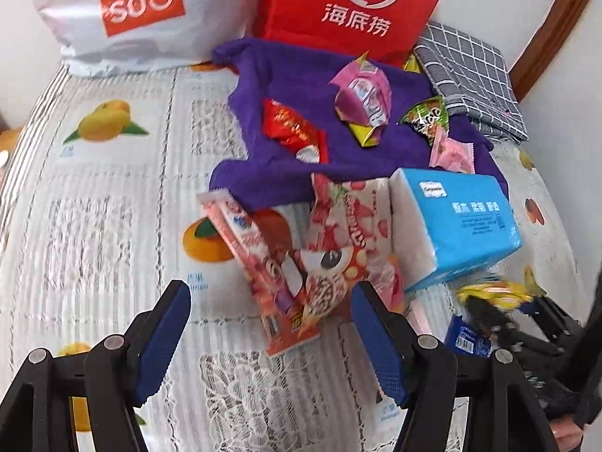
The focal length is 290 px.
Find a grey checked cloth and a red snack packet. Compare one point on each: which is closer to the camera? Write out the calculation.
Grey checked cloth: pixel (464, 67), depth ≈ 40.2 cm
Red snack packet: pixel (284, 124), depth ≈ 23.4 cm
Compare the depths: 23.4 < 40.2
Closer to the camera: red snack packet
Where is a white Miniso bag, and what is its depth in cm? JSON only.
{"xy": [142, 3], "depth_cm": 21.2}
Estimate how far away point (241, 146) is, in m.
0.261
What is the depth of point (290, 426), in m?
0.148
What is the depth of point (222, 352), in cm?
16.8
